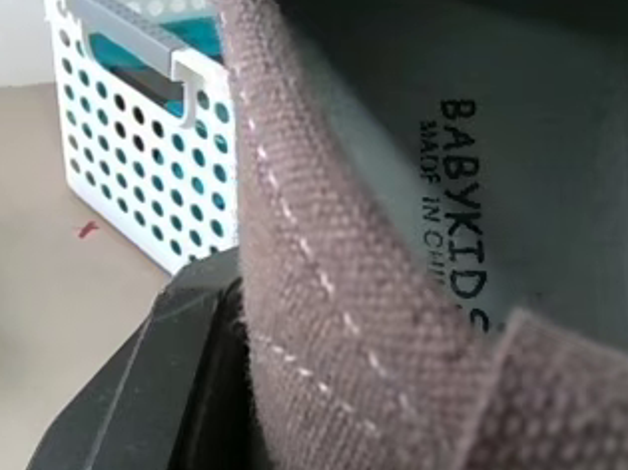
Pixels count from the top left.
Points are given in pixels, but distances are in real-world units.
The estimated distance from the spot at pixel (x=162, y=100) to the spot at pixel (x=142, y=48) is 3.4 centimeters.
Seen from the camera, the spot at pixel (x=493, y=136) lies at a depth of 11.1 centimeters.
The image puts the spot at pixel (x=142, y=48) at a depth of 34.2 centimeters.
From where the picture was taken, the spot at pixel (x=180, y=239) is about 40.3 centimeters away.
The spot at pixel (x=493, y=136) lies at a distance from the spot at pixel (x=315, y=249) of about 6.1 centimeters.
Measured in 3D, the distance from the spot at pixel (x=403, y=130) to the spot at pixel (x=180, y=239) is 30.2 centimeters.
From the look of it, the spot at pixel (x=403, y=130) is 11.1 centimeters from the camera.
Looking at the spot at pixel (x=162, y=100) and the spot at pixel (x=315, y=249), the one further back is the spot at pixel (x=162, y=100).
